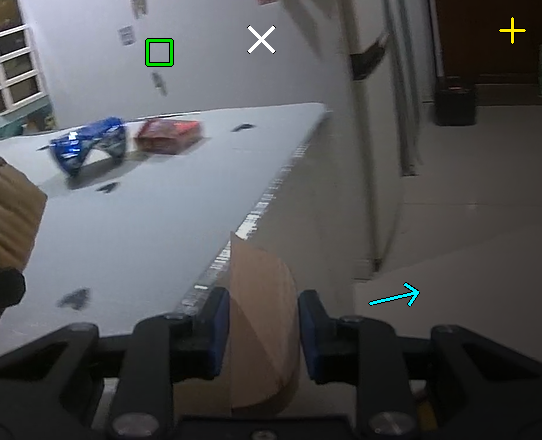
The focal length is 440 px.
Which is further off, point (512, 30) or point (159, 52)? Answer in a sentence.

It would be point (512, 30).

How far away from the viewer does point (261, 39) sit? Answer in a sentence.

Its depth is about 3.6 feet.

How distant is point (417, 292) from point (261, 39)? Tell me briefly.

roughly 2.9 feet

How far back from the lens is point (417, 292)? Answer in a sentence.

The camera is 4.2 feet from point (417, 292).

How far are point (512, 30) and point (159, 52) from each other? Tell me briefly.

~8.2 feet

